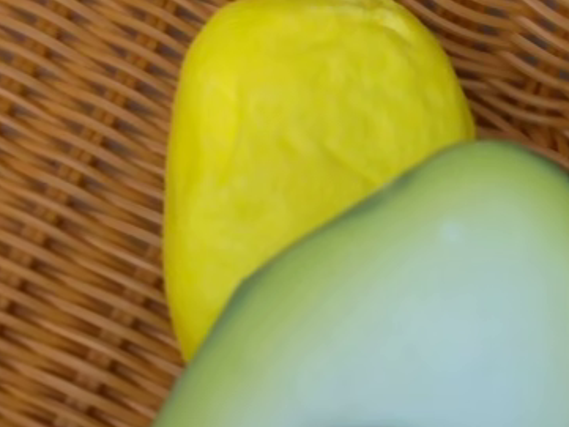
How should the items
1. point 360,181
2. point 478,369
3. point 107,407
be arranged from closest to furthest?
point 478,369, point 360,181, point 107,407

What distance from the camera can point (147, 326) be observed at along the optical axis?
0.204 metres

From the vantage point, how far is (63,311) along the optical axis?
0.203 meters

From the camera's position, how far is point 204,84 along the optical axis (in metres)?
0.157

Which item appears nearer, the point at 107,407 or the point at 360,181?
the point at 360,181

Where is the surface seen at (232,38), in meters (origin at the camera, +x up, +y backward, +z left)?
(0.029, -0.159, 0.008)

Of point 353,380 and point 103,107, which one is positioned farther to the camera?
point 103,107

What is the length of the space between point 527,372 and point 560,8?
12.8 centimetres

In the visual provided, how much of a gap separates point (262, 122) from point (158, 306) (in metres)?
0.067

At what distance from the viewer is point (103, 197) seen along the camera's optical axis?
0.685 feet

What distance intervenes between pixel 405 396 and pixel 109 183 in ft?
0.424

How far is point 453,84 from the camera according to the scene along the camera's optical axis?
0.541ft

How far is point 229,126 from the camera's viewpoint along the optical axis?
153 mm

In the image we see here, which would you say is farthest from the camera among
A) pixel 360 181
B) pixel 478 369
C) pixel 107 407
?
pixel 107 407

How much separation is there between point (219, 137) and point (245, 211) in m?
0.013

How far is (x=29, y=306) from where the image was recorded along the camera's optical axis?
0.202 meters

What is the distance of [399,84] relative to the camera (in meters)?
0.157

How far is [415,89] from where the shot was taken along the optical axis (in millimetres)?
158

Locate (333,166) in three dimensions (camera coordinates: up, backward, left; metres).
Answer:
(0.008, -0.152, -0.008)

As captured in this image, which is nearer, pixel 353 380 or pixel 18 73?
pixel 353 380

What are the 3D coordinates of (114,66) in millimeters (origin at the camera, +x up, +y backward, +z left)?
(32, -215, 37)

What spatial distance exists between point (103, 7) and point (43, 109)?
27 mm

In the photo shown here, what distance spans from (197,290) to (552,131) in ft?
0.346
